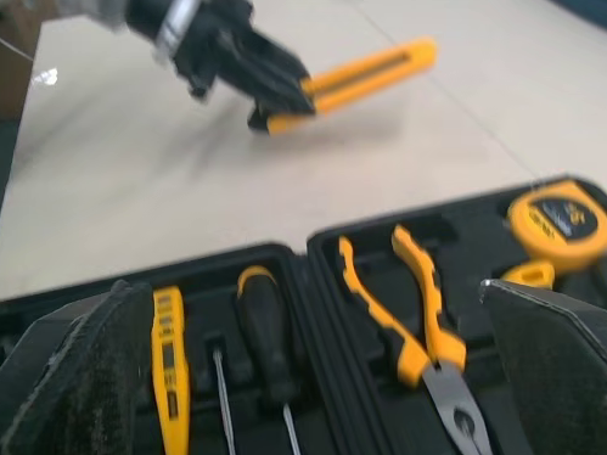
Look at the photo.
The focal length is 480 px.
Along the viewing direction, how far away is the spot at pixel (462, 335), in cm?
Approximately 23.5 cm.
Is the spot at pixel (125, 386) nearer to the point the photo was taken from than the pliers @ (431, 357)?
Yes.
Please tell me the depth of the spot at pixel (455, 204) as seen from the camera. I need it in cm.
Approximately 29.6 cm.
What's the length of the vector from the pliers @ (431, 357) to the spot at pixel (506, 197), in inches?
Approximately 5.0 in.
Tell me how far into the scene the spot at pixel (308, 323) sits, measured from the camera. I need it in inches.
Approximately 9.5 in.
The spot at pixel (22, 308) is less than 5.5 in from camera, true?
No.
